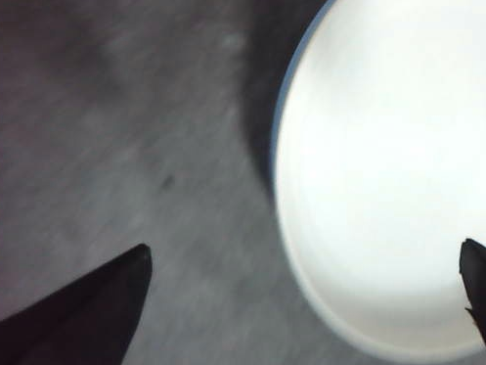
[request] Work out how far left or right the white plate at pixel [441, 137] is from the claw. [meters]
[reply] Right by 0.068m.
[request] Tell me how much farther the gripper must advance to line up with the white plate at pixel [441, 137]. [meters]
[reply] Approx. 0.112m.
